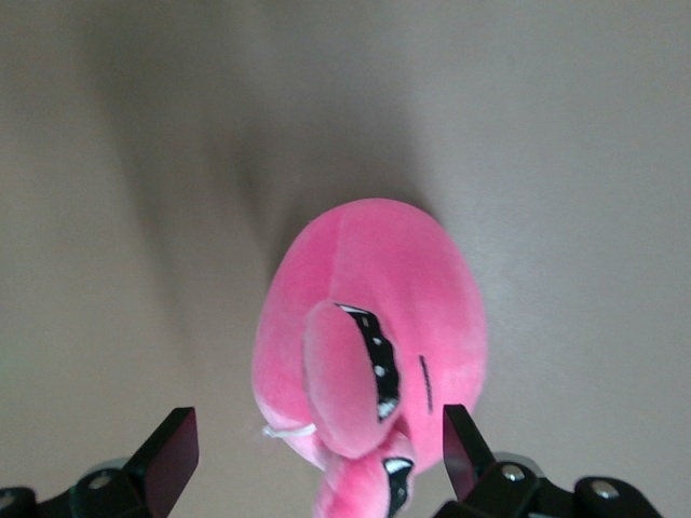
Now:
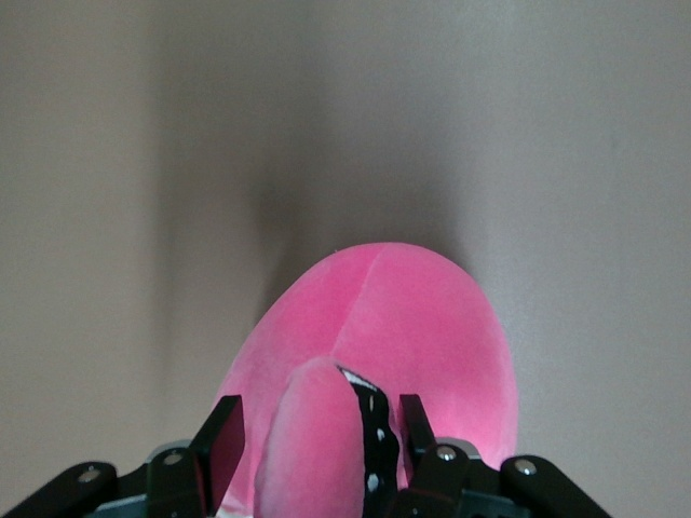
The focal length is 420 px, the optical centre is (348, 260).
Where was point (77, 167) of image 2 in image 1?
[82, 213]
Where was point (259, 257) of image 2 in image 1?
[255, 243]
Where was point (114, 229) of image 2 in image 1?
[130, 254]
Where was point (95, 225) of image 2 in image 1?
[113, 256]
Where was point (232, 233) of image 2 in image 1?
[227, 230]
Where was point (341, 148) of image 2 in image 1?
[295, 133]
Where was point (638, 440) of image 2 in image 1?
[593, 300]
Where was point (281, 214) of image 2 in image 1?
[262, 202]
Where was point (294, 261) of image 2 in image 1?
[284, 238]
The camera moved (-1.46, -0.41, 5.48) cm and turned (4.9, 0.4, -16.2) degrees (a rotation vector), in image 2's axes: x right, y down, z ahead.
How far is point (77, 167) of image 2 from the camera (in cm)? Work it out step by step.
In image 1: (82, 213)
Lens distortion: small
With the camera's turn undone = (82, 213) rotated by (-4.9, -0.4, 16.2) degrees = (100, 177)
Disparity in x = 100 - 77 = 23 px
Pixels from centre = 100 - 348 = -248 px
Depth = (focal length * move right - pixels from centre * move ahead) / disparity = (420 * (-1.46) - (-248) * 5.48) / 23 = (-613.2 - (-1359.04)) / 23 = 745.84 / 23 = 32.4 cm
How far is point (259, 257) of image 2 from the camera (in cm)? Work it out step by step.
In image 1: (255, 243)
Lens distortion: small
With the camera's turn undone = (255, 243) rotated by (-4.9, -0.4, 16.2) degrees = (256, 253)
Disparity in y = 253 - 257 = -4 px, too small to triangulate
Estimated depth ~ 30.0 cm
